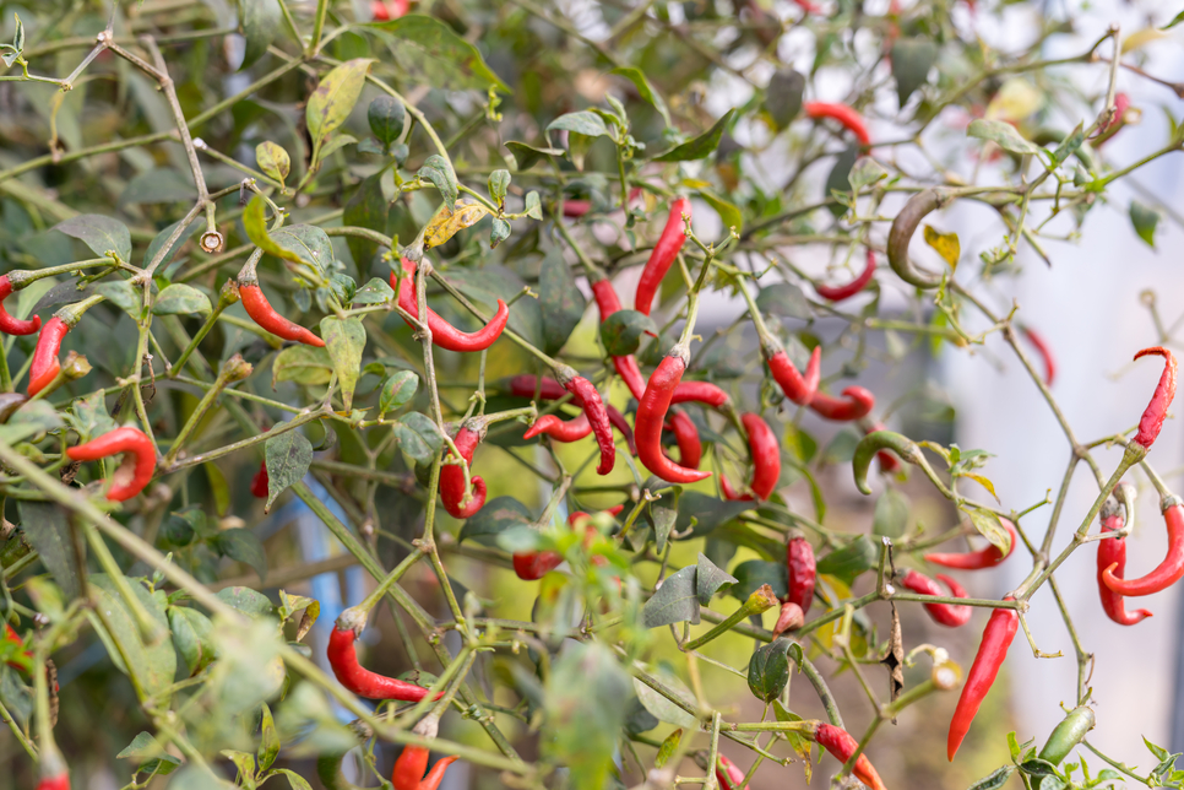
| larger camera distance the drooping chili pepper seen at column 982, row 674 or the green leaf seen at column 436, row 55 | the green leaf |
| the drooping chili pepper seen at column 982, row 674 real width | 0.8 cm |
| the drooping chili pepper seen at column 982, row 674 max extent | 5.2 cm |
